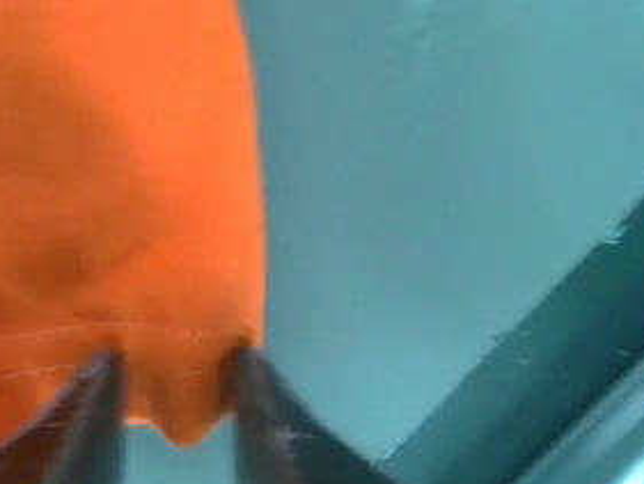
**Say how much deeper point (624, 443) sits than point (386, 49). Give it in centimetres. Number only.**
4.0

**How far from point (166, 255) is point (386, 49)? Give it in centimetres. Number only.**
4.6

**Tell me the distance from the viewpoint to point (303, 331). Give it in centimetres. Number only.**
15.4

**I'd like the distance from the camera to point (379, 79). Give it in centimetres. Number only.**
14.1

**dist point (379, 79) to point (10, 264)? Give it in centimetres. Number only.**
6.4

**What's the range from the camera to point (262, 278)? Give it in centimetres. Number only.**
14.7

